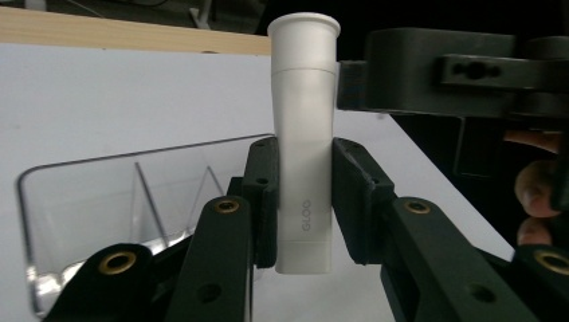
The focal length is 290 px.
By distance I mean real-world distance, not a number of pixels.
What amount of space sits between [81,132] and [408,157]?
41.1cm

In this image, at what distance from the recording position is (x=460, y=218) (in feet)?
1.305

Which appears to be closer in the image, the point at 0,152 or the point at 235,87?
the point at 0,152

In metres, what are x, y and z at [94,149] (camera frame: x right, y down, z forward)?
(-0.159, -0.010, 0.242)

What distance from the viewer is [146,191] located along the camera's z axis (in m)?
0.154

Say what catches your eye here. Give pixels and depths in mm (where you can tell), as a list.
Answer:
- white tube [303, 140]: 94 mm
- clear acrylic organiser [86, 208]

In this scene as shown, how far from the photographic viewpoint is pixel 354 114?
0.454 metres

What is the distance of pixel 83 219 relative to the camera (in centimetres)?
13.7

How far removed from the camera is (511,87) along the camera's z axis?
80 mm

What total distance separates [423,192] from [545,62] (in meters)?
0.349

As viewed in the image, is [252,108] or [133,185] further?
[252,108]

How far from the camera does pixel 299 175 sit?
0.096 m

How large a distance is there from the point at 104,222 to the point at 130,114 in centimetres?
16.3

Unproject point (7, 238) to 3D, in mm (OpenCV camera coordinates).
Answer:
(-174, 48, 182)

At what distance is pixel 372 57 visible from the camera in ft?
0.286

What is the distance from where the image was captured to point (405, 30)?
0.267 ft

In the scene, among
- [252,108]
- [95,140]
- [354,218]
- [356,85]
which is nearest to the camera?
[354,218]

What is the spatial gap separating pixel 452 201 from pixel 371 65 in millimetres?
399
